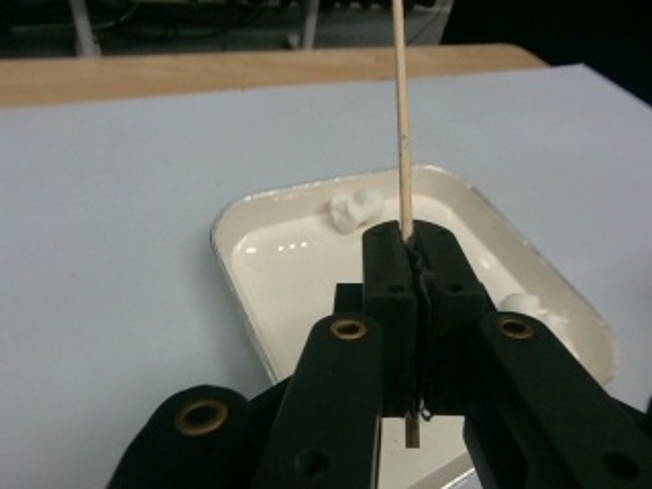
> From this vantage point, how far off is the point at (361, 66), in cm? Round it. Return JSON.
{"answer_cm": 43}
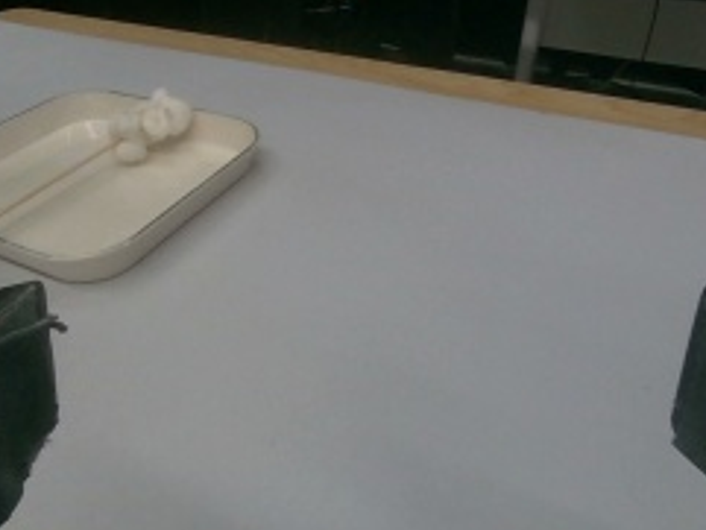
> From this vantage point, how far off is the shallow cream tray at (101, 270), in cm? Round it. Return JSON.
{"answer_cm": 26}
